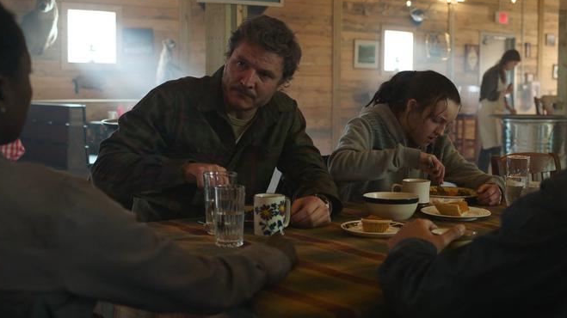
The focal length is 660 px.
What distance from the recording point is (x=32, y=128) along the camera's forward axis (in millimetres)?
7163

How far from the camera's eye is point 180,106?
2.50 m

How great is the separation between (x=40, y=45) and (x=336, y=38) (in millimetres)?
4067

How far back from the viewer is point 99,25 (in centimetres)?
809

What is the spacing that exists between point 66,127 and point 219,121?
189 inches

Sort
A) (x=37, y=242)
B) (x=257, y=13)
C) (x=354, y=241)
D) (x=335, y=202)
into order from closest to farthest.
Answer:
(x=37, y=242) < (x=354, y=241) < (x=335, y=202) < (x=257, y=13)

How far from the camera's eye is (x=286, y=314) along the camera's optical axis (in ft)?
3.80

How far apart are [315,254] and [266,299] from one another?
0.37m

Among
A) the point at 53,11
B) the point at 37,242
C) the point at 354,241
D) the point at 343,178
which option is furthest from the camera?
the point at 53,11

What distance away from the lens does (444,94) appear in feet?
9.43

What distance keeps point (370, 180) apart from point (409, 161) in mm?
231

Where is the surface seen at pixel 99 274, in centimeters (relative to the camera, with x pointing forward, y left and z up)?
(100, 27, -17)

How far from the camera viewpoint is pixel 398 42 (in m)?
10.3

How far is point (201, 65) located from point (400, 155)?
609 centimetres

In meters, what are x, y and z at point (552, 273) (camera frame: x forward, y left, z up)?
(0.97, -0.40, -0.17)

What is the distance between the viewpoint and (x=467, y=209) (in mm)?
2172

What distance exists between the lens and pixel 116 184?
2285 mm

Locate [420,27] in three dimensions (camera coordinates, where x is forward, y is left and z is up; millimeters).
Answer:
(10513, -2180, 2102)

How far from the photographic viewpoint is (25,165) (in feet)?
3.23

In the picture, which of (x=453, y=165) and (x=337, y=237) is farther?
(x=453, y=165)

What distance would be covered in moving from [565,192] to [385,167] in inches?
66.4

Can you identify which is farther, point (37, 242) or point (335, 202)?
point (335, 202)

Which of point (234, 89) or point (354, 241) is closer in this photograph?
point (354, 241)
